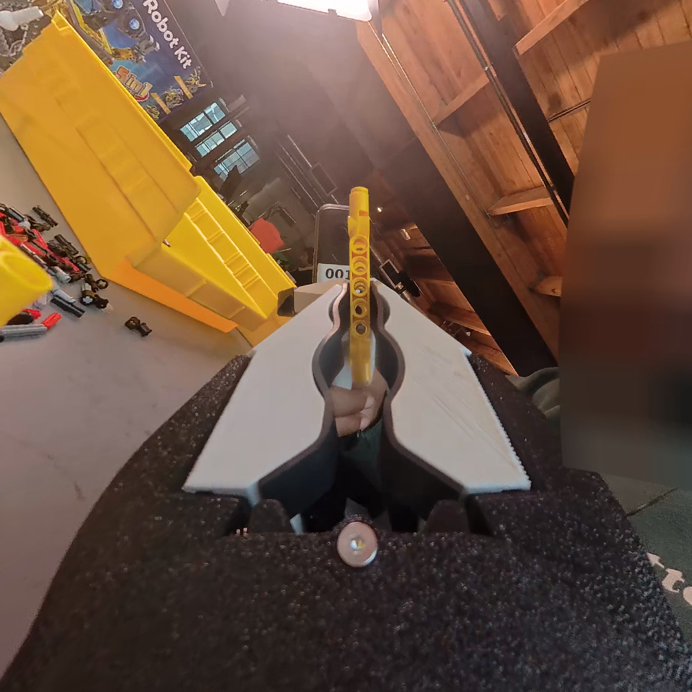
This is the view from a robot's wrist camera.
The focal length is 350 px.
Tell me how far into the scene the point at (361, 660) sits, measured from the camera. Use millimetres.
44
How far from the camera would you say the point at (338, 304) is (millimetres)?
119
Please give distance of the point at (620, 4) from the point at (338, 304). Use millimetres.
3251
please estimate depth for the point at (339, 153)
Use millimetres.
4772
